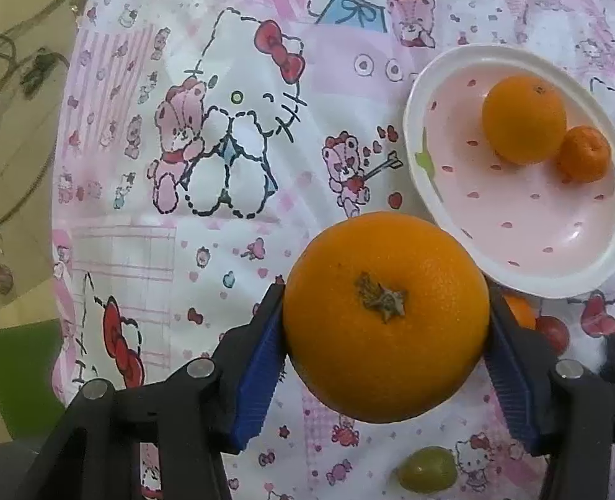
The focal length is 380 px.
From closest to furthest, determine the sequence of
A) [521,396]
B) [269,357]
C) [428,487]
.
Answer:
[521,396] < [269,357] < [428,487]

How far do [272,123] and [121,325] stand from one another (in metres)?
0.15

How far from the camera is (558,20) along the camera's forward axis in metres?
0.26

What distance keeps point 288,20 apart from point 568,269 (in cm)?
25.9

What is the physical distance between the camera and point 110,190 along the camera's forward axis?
0.22 metres

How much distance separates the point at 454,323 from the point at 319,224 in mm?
138

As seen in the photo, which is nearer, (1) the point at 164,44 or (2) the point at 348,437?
(2) the point at 348,437

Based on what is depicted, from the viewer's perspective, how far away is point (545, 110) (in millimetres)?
199

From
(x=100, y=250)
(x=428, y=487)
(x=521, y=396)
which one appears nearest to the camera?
(x=521, y=396)

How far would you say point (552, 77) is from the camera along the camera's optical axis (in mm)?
240

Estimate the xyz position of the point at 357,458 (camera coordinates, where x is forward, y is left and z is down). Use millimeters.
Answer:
(192, -22, 119)

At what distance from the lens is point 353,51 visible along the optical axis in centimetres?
23.7

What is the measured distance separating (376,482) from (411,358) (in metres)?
0.15

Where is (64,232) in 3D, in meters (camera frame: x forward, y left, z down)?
(0.250, 0.188, -0.005)

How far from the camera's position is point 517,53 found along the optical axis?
238 millimetres

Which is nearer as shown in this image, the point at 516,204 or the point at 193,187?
the point at 193,187

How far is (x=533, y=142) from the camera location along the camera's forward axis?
8.24 inches

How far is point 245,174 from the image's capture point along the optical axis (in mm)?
208

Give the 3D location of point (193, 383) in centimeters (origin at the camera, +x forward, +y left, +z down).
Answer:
(7.8, 2.6, 2.9)

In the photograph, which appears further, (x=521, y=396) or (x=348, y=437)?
(x=348, y=437)

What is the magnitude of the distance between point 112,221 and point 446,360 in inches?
8.16

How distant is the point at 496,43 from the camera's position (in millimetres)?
252

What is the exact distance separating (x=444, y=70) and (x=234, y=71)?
0.14 m
